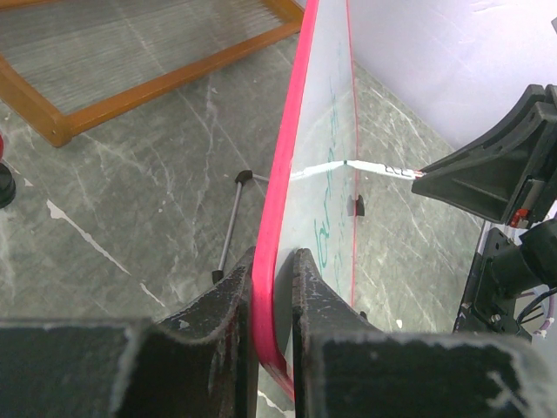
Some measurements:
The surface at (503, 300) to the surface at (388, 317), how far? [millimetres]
222 millimetres
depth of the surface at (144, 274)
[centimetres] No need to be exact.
34 centimetres
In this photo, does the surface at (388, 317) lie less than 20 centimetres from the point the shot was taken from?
no
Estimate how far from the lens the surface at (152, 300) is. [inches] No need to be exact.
13 inches
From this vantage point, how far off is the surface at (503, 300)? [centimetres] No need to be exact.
53 centimetres
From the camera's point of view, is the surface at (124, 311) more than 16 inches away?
no
